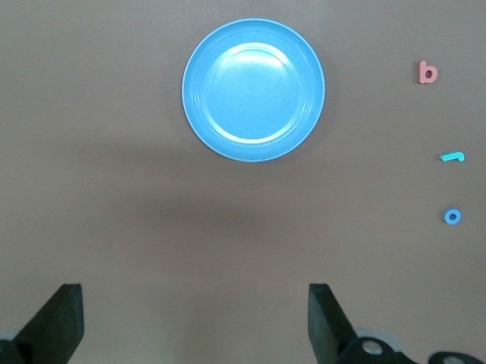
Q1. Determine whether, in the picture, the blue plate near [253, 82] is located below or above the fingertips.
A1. In the picture, the blue plate near [253, 82] is above the fingertips.

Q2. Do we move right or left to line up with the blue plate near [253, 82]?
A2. Should be right.

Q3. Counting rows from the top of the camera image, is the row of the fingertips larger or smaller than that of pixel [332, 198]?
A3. The row number is larger for the fingertips.

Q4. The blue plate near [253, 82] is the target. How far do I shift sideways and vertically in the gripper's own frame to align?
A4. Go 2.2 inches to the right and 4.7 inches up.

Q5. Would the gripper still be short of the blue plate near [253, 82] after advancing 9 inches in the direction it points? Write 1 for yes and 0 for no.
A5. 1

